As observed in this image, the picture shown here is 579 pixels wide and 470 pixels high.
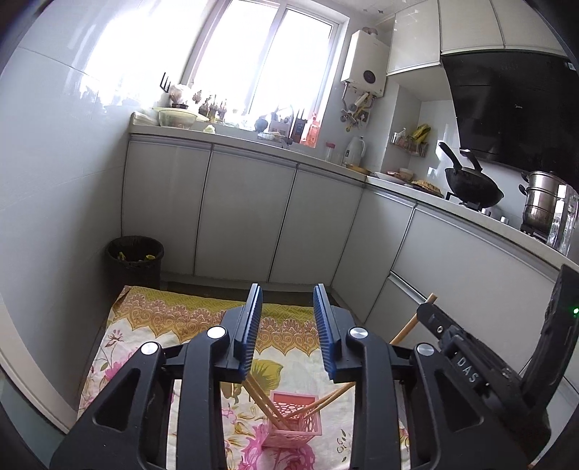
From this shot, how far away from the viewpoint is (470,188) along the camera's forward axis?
71.7 cm

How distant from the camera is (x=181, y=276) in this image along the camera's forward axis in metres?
1.05

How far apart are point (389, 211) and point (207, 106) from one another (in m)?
1.32

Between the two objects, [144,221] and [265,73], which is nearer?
[144,221]

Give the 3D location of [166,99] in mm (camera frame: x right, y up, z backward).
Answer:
(-791, 879, -1074)

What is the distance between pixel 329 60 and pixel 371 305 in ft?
6.03

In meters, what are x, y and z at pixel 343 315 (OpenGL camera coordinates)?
(0.025, -0.036, -0.095)

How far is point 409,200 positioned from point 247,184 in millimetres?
730

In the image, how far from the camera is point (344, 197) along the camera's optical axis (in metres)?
1.17

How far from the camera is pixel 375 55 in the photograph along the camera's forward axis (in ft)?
3.98

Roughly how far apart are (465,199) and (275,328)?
0.96 m

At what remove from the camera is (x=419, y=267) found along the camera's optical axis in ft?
2.56

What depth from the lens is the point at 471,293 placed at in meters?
0.54

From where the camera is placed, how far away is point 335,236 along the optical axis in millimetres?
1243

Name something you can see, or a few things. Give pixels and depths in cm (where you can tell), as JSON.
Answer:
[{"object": "floral cloth", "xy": [152, 318], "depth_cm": 43.9}, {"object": "wok", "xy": [472, 188], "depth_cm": 71.0}, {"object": "steel pot", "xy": [543, 199]}, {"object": "pink lattice basket", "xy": [293, 415], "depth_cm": 26.9}, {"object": "black waste bin", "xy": [134, 260]}]

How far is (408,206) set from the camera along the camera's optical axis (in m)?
0.87

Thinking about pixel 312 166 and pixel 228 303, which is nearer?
pixel 228 303

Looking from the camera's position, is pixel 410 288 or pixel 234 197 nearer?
pixel 410 288
